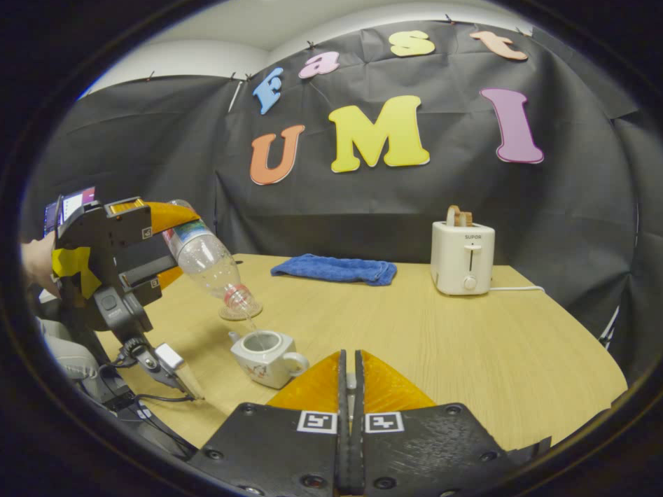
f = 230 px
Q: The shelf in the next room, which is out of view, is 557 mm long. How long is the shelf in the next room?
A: The shelf in the next room is 557 mm long.
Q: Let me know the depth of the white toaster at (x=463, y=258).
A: It's roughly 432 millimeters from the lens.
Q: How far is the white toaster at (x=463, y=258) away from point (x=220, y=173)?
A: The distance is about 1326 millimeters.
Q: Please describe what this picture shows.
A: A gripper points at a wooden table with a mug, a folded blue cloth and a white toaster, while another gripper on the left holds a clear plastic bottle, and colorful letters hang on a black backdrop.
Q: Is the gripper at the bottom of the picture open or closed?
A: The gripper is closed.
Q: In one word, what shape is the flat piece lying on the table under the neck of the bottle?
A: Round
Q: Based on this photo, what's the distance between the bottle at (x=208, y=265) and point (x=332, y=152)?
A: It's about 766 millimeters.
